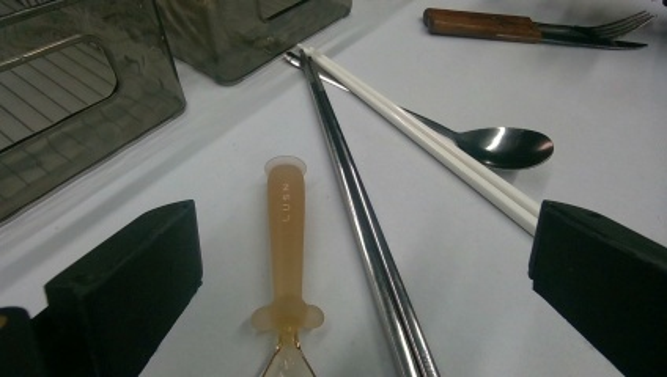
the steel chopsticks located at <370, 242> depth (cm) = 16.6
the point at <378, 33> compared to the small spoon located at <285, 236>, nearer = small spoon located at <285, 236>
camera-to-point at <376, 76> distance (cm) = 25.0
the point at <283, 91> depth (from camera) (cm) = 23.0
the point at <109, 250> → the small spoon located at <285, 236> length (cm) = 8.8
